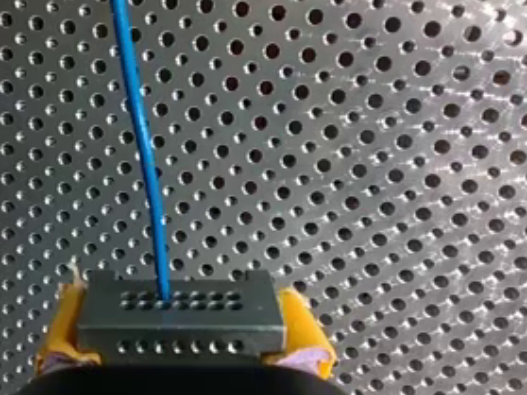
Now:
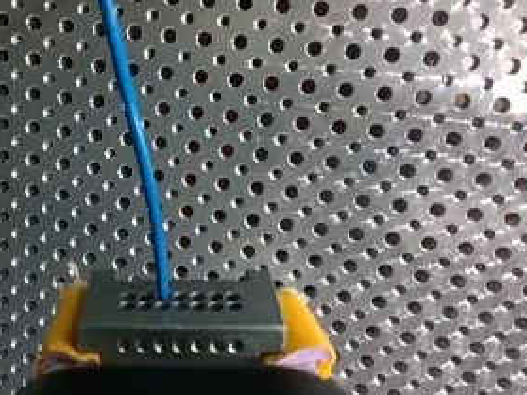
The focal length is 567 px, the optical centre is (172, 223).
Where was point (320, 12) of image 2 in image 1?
out of view
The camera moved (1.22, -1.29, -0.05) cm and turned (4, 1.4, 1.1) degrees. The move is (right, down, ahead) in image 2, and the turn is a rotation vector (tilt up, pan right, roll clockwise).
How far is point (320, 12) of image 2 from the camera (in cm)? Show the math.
Match in image 1: out of view, so can't triangulate
Depth ≈ 30.7 cm
